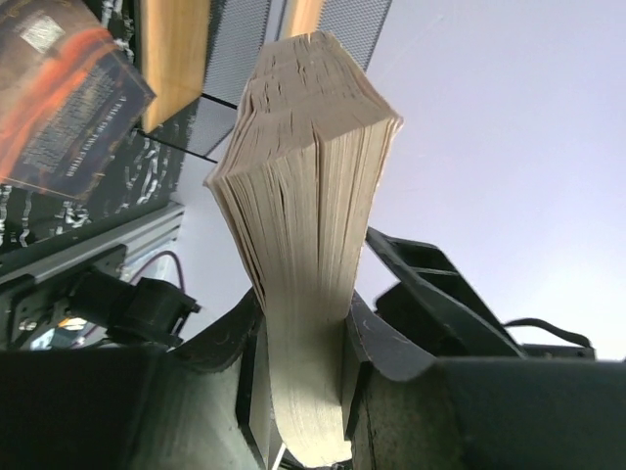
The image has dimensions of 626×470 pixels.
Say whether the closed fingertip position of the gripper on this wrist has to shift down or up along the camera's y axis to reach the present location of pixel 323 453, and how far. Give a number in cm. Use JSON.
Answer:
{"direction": "down", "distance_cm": 6.1}

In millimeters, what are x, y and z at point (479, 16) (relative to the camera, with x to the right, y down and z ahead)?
(274, -368, 624)

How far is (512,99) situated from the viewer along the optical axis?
2.156ft

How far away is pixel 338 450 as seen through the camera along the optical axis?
141mm

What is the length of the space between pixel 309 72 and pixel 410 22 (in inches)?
24.43

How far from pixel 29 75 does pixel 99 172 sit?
15.4cm

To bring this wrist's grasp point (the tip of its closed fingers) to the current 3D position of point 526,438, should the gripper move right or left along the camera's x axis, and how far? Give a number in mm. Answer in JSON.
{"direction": "right", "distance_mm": 19}

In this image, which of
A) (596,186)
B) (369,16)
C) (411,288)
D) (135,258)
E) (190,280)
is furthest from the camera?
(190,280)

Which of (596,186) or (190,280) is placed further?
(190,280)

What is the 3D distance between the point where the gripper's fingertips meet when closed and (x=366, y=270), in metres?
0.618

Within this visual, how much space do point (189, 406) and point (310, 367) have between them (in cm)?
7.7

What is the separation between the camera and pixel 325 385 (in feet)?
0.407

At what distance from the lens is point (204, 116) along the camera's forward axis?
627 millimetres

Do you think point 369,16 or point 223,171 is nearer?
point 223,171

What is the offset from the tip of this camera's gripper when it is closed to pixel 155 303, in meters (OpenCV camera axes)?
(-0.187, 0.057, 0.300)

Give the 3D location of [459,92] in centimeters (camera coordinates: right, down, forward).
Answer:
(25.4, -25.6, 66.4)

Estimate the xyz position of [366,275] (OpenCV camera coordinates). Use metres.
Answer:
(0.103, 0.074, 0.760)

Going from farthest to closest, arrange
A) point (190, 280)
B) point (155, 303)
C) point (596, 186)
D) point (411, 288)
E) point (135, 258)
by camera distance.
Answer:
point (190, 280) → point (596, 186) → point (135, 258) → point (155, 303) → point (411, 288)

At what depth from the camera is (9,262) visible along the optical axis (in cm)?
36.9

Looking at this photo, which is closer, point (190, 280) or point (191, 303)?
point (191, 303)

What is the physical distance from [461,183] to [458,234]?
0.326ft

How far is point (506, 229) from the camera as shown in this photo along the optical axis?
726 mm

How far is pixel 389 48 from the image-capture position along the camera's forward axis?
2.146ft

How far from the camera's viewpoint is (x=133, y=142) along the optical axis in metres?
0.495

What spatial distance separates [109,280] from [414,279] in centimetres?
42.0

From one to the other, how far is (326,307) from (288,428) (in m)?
0.052

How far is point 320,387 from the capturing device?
0.408 feet
